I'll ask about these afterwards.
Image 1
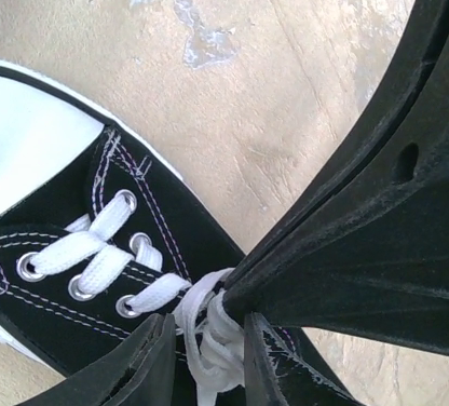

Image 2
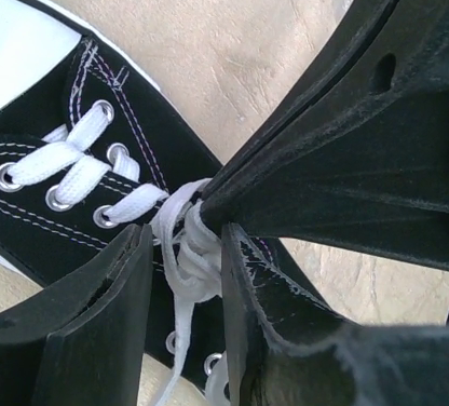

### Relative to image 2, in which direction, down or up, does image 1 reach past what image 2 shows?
up

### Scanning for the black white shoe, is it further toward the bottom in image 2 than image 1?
no

